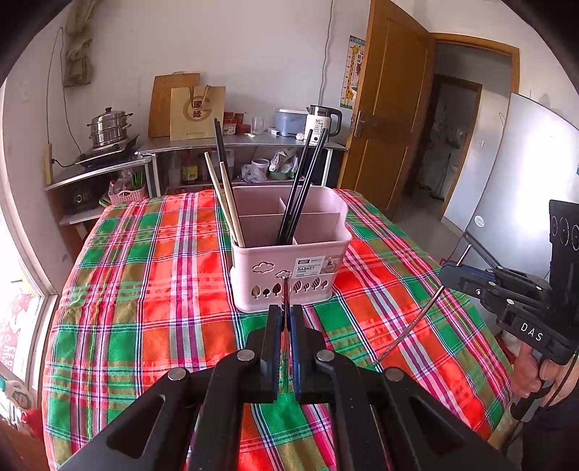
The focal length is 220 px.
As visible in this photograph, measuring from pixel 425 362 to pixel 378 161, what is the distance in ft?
4.997

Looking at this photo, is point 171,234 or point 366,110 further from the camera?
point 366,110

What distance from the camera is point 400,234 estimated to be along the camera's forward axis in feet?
1.710

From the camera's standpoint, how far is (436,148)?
2.719 metres

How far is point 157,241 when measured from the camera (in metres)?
0.381

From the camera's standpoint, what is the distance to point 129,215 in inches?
17.10

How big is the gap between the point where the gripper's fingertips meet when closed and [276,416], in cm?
15.2

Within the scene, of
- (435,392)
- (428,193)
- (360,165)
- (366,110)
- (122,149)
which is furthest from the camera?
(428,193)

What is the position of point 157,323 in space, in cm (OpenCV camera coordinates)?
(-17.3, 9.3, 25.1)

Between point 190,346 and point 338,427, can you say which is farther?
point 190,346

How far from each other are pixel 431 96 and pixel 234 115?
2819 mm

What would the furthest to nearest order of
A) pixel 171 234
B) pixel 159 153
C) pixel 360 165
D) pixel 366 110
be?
pixel 360 165 → pixel 366 110 → pixel 159 153 → pixel 171 234

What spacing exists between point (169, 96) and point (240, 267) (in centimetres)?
143.5

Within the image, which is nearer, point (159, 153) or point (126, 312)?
point (126, 312)

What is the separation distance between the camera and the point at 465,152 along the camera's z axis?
1.847 metres

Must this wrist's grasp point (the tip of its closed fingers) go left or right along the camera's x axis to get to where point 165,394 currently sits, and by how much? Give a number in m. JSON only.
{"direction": "left", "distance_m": 0.040}

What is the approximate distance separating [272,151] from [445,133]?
3194mm

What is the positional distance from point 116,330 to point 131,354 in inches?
1.81

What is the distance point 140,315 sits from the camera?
0.831ft

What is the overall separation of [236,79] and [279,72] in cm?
30.8

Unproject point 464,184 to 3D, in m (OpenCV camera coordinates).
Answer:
(2.190, -0.848, 1.998)

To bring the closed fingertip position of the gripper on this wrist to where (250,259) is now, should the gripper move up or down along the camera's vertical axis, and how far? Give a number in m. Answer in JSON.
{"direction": "up", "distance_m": 0.029}

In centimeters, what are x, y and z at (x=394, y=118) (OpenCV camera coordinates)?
(76.9, -96.3, 123.8)

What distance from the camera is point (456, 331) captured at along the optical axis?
29.3 centimetres

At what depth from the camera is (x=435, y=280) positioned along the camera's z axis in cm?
38.3

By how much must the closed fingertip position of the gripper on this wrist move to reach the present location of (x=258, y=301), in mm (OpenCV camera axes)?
(-38, 29, 163)

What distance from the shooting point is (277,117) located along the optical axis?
128.2 cm
